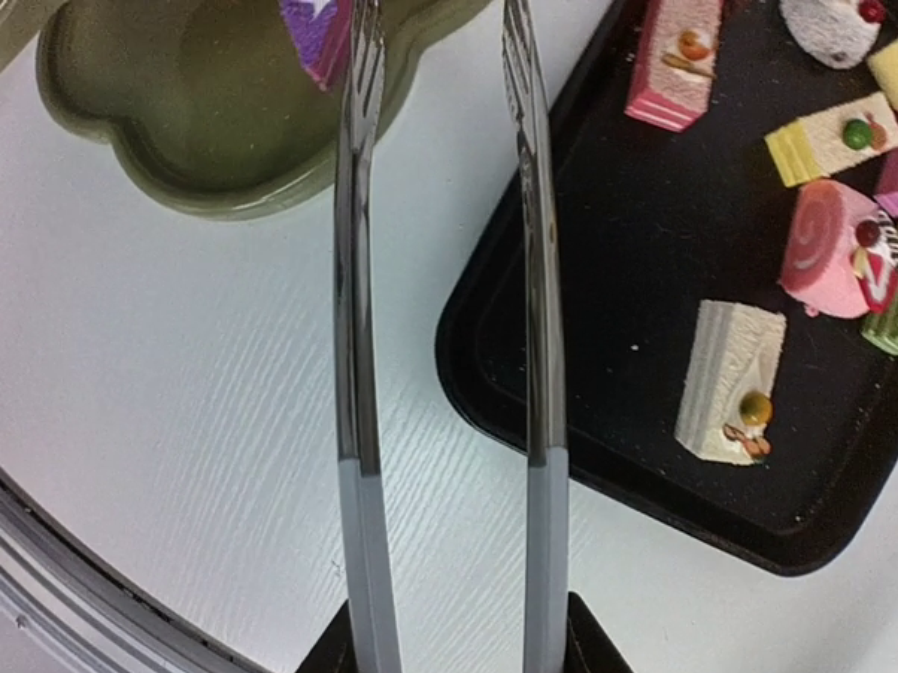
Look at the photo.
Turning the picture 90 degrees anticlockwise into portrait, which half would hold the pink roll located at (836, 245), the top or bottom?
Top.
Which image half, left or right, should the arm drop a lid in so it shares a side with the part of the black tray located at (642, 269)?
Right.
Looking at this photo directly, which side of the picture is the black tray located at (642, 269) on, left or right?
Right.
Which is nearer the right edge of the frame, the pink-purple cake located at (316, 35) or the pink roll located at (836, 245)?
The pink roll.
Scanning the photo bottom row first and moving up, which gets encountered earlier, the pink roll located at (836, 245) or the pink-purple cake located at (316, 35)?
The pink roll.
